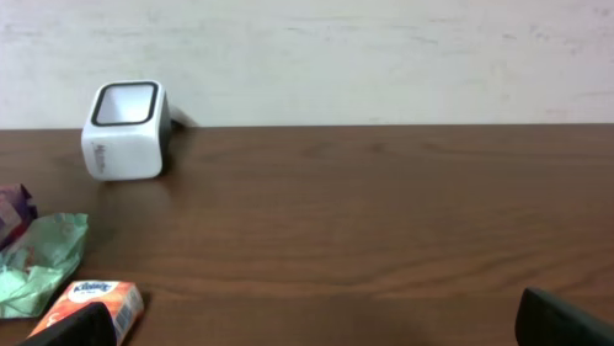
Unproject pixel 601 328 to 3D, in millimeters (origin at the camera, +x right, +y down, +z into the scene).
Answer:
(53, 28, 71)

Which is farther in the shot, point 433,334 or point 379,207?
point 379,207

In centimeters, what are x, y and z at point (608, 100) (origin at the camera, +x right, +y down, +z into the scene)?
(45.8, -11.0, 60.6)

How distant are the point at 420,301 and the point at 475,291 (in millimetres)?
48

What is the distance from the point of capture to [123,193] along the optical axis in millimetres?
458

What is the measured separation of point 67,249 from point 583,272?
438mm

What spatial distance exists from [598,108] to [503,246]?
0.400 m

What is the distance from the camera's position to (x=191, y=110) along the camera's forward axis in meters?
0.615

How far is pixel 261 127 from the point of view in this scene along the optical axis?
2.038 feet

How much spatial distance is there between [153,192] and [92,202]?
65 mm

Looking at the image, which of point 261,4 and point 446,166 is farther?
point 261,4

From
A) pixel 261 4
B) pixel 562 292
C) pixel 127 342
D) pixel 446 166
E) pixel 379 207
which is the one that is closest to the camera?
pixel 127 342

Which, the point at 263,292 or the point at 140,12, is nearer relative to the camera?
the point at 263,292

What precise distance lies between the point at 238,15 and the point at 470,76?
1.129 ft

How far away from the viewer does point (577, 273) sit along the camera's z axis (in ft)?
1.099

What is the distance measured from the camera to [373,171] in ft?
1.623

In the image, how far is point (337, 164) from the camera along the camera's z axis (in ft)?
1.682

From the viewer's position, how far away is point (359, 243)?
1.232 ft

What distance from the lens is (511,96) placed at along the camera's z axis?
23.77 inches

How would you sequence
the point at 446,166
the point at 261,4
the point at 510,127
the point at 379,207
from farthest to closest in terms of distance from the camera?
the point at 510,127, the point at 261,4, the point at 446,166, the point at 379,207

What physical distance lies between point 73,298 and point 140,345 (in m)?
0.060

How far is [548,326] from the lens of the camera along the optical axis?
82 millimetres

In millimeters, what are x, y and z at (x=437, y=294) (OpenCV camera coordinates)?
(105, 98, 318)
